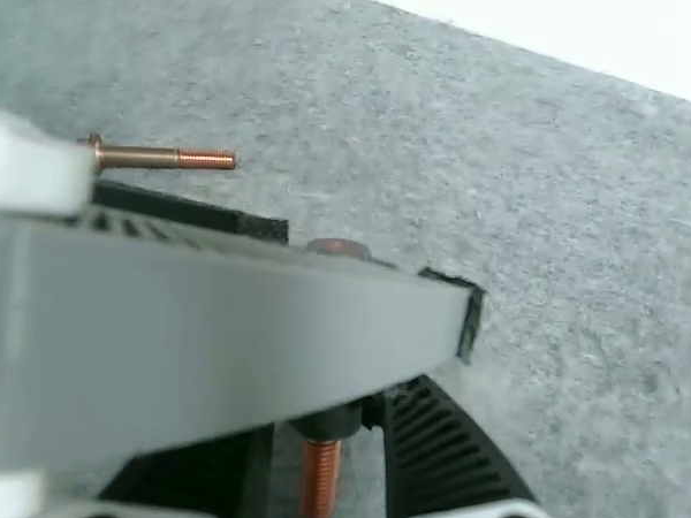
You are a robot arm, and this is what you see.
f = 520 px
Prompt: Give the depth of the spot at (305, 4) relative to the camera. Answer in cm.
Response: Close to 40.5 centimetres.

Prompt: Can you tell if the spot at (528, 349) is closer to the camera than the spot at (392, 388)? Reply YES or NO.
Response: NO

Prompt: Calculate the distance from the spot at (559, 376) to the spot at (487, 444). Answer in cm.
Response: 12.1 centimetres or so.

